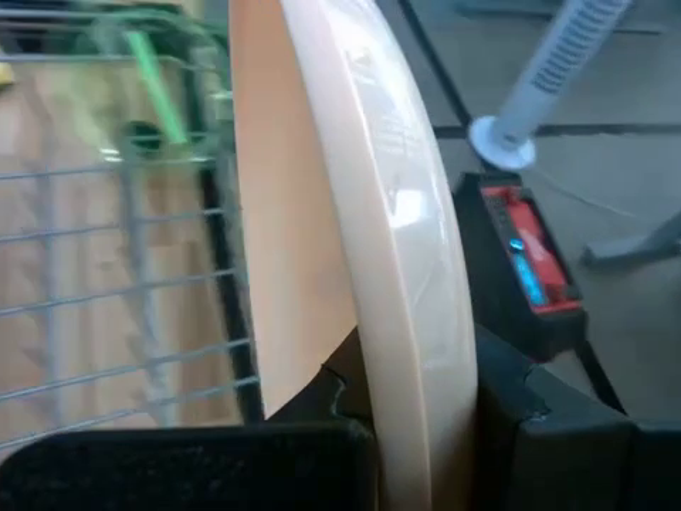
The surface at 678,318 sits one thousand five hundred ninety-seven millimetres from the camera.
Measured from the camera, the farther of the surface at 397,97 and the surface at 2,383 is the surface at 2,383.
Seen from the camera, the surface at 159,408 lies further off than the surface at 325,385 by about three hundred twelve millimetres.
Ranking the surface at 161,244 and the surface at 402,146 by depth, the farther comes out as the surface at 161,244.
